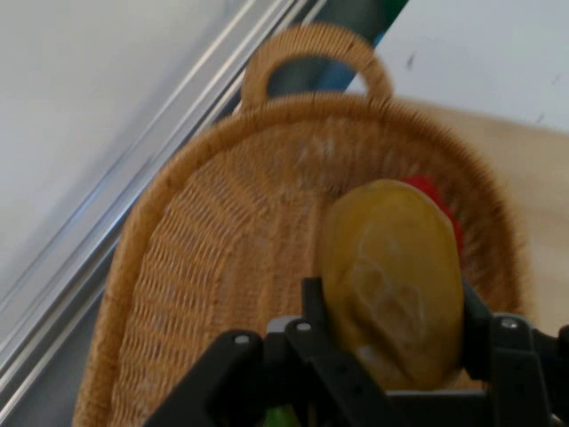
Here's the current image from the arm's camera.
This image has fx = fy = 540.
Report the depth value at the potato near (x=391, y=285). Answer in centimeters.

It's about 15 cm away.

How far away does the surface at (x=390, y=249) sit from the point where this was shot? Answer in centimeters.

Maybe 15 cm.

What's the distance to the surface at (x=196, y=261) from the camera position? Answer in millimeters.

The surface at (x=196, y=261) sits about 398 mm away.

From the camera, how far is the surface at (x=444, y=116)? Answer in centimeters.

Its depth is about 46 cm.

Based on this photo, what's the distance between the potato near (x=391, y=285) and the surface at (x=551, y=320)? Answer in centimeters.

Somewhere around 27 cm.

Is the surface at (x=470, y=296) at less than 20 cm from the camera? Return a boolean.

true

